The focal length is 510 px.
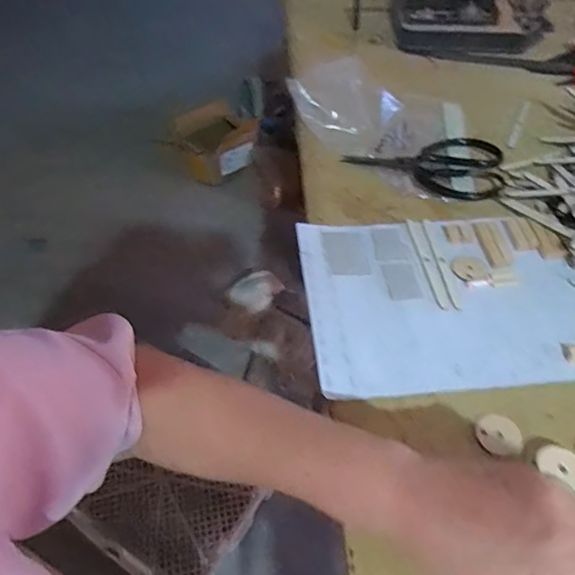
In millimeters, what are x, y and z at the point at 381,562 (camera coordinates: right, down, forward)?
(62, 180, 330)

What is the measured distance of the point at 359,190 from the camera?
23.17 inches

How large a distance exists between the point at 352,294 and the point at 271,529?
749 mm

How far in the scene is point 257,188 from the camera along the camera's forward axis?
68.09 inches

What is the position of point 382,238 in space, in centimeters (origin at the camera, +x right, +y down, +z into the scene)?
(10.1, -5.2, 53.7)

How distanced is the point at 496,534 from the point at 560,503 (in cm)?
3.6

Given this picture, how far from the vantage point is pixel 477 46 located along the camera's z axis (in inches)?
32.71

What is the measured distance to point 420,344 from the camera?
0.446 metres

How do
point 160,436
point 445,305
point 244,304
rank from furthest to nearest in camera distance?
point 244,304 > point 445,305 > point 160,436

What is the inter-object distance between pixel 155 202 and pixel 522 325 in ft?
4.950

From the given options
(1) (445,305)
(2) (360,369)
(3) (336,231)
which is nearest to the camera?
(2) (360,369)

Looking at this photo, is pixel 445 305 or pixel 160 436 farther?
pixel 445 305

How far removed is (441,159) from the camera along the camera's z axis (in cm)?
62.0

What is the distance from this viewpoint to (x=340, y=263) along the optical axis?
19.89 inches

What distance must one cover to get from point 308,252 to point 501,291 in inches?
7.52

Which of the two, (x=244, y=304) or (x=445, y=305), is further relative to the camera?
(x=244, y=304)

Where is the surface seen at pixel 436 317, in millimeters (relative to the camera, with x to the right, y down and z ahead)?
(139, 28, 469)

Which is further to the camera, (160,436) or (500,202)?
(500,202)

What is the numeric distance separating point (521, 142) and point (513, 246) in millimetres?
213

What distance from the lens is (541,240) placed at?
52.9cm

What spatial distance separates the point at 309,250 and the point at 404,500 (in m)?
0.282

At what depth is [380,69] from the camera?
809 millimetres

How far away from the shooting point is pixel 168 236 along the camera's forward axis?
1.740 meters
